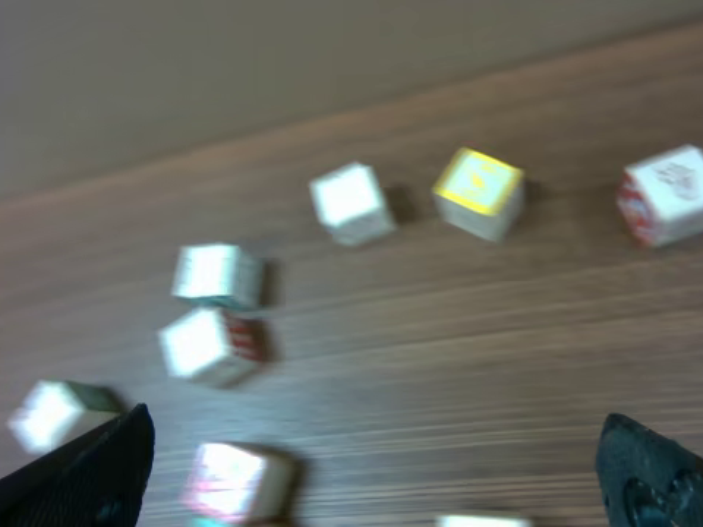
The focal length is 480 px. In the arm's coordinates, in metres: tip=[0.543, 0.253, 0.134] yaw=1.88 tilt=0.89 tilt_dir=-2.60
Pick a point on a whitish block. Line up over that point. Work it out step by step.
Whitish block: pixel (677, 198)
Where the gripper would land: (458, 461)
Error right in the picture ≈ 0.106 m
Error up in the picture ≈ 0.105 m
Picture right, in the arm's axes = (cos(yaw), sin(yaw)) = (cos(1.88), sin(1.88)) = (-0.304, 0.953)
Picture up, in the arm's axes = (-sin(yaw), cos(yaw)) = (-0.953, -0.304)
Move = error right · picture right + error up · picture up = 0.106 · (-0.304, 0.953) + 0.105 · (-0.953, -0.304) = (-0.132, 0.069) m
New position = tip + move = (0.543, 0.253) + (-0.132, 0.069) = (0.411, 0.322) m
Distance to move = √((-0.132)² + 0.069²) = 0.149 m
Lined up to begin with (within 0.02 m)? 0.149 ≥ 0.02, so no
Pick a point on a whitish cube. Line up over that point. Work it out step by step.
Whitish cube: pixel (478, 189)
Where the gripper would land: (458, 461)
Error right in the picture ≈ 0.021 m
Error up in the picture ≈ 0.122 m
Picture right, in the arm's axes = (cos(yaw), sin(yaw)) = (cos(1.88), sin(1.88)) = (-0.304, 0.953)
Picture up, in the arm's axes = (-sin(yaw), cos(yaw)) = (-0.953, -0.304)
Move = error right · picture right + error up · picture up = 0.021 · (-0.304, 0.953) + 0.122 · (-0.953, -0.304) = (-0.123, -0.017) m
New position = tip + move = (0.543, 0.253) + (-0.123, -0.017) = (0.420, 0.236) m
Distance to move = √((-0.123)² + (-0.017)²) = 0.124 m
Lined up to begin with (within 0.02 m)? 0.124 ≥ 0.02, so no
